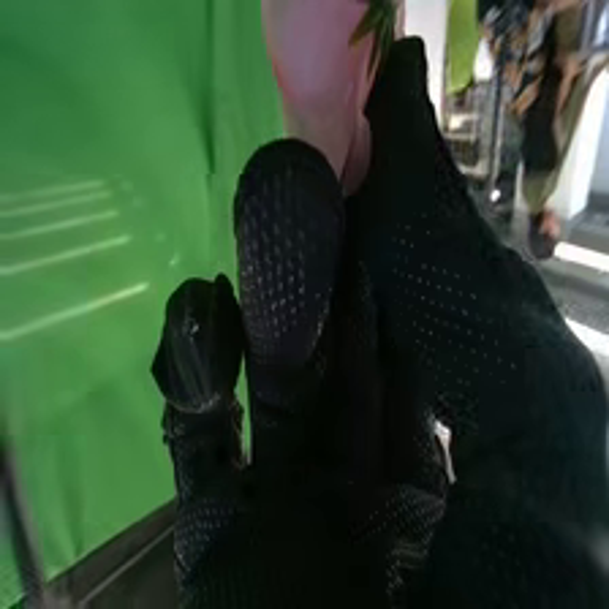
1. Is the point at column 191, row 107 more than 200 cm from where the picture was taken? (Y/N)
N.
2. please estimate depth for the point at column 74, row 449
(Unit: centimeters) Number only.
99.4
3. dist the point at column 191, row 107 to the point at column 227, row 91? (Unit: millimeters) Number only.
135
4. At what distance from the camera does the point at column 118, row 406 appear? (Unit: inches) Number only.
41.6
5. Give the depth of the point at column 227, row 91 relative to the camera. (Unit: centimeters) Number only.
114.2
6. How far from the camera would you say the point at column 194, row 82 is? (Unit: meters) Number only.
1.079
